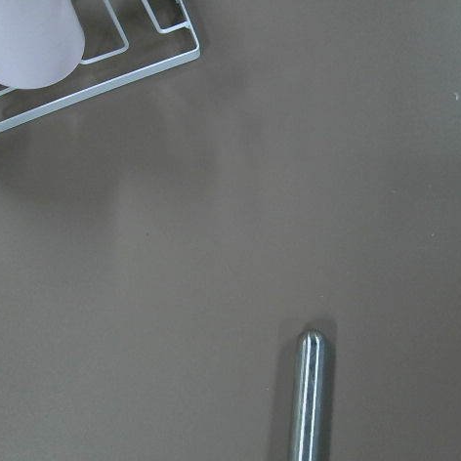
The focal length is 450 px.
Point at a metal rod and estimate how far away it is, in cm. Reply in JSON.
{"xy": [306, 443], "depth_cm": 36.0}
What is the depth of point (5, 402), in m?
0.361
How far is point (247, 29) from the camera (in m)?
0.397
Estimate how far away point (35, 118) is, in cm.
38.5
